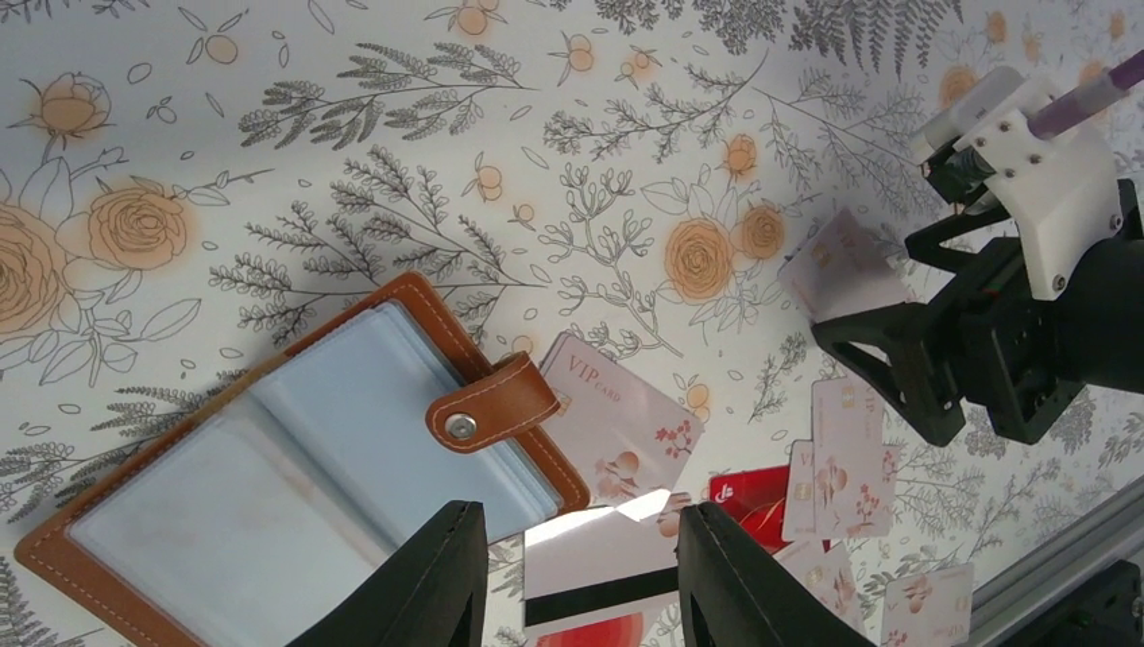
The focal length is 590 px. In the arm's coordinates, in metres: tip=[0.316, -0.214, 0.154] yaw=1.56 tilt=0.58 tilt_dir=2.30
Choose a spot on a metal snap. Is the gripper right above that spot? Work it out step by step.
Metal snap: at (459, 423)
Where the gripper would land: (451, 418)
Gap right in the picture: about 0.003 m
Gap up in the picture: about -0.003 m
Picture right, in the arm's axes = (cos(yaw), sin(yaw)) = (cos(1.56), sin(1.56)) = (0.011, 1.000)
Picture up, in the arm's axes = (-sin(yaw), cos(yaw)) = (-1.000, 0.011)
Move = gap right * picture right + gap up * picture up = 0.003 * (0.011, 1.000) + (-0.003) * (-1.000, 0.011) = (0.003, 0.003) m
New position = tip + move = (0.316, -0.214) + (0.003, 0.003) = (0.319, -0.211) m
Length of the move = sqrt(0.003^2 + 0.003^2) = 0.004 m
Lined up (within 0.02 m)? 0.004 < 0.02, so yes
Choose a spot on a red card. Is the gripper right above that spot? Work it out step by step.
Red card: at (749, 492)
Where the gripper would land: (451, 418)
Gap right in the picture: about 0.164 m
Gap up in the picture: about -0.066 m
Picture right, in the arm's axes = (cos(yaw), sin(yaw)) = (cos(1.56), sin(1.56)) = (0.011, 1.000)
Picture up, in the arm's axes = (-sin(yaw), cos(yaw)) = (-1.000, 0.011)
Move = gap right * picture right + gap up * picture up = 0.164 * (0.011, 1.000) + (-0.066) * (-1.000, 0.011) = (0.068, 0.163) m
New position = tip + move = (0.316, -0.214) + (0.068, 0.163) = (0.384, -0.051) m
Length of the move = sqrt(0.068^2 + 0.163^2) = 0.177 m
Lined up (within 0.02 m)? 0.177 >= 0.02, so no
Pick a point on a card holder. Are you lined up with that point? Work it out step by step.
Card holder: at (292, 464)
Where the gripper would land: (451, 418)
Gap right in the picture: about -0.047 m
Gap up in the picture: about -0.019 m
Picture right, in the arm's axes = (cos(yaw), sin(yaw)) = (cos(1.56), sin(1.56)) = (0.011, 1.000)
Picture up, in the arm's axes = (-sin(yaw), cos(yaw)) = (-1.000, 0.011)
Move = gap right * picture right + gap up * picture up = -0.047 * (0.011, 1.000) + (-0.019) * (-1.000, 0.011) = (0.018, -0.047) m
New position = tip + move = (0.316, -0.214) + (0.018, -0.047) = (0.334, -0.261) m
Length of the move = sqrt(0.018^2 + (-0.047)^2) = 0.050 m
Lined up (within 0.02 m)? 0.050 >= 0.02, so no
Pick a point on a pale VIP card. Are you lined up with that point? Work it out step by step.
Pale VIP card: at (839, 282)
Where the gripper would land: (451, 418)
Gap right in the picture: about 0.225 m
Gap up in the picture: about 0.041 m
Picture right, in the arm's axes = (cos(yaw), sin(yaw)) = (cos(1.56), sin(1.56)) = (0.011, 1.000)
Picture up, in the arm's axes = (-sin(yaw), cos(yaw)) = (-1.000, 0.011)
Move = gap right * picture right + gap up * picture up = 0.225 * (0.011, 1.000) + 0.041 * (-1.000, 0.011) = (-0.039, 0.225) m
New position = tip + move = (0.316, -0.214) + (-0.039, 0.225) = (0.277, 0.011) m
Length of the move = sqrt((-0.039)^2 + 0.225^2) = 0.228 m
Lined up (within 0.02 m)? 0.228 >= 0.02, so no
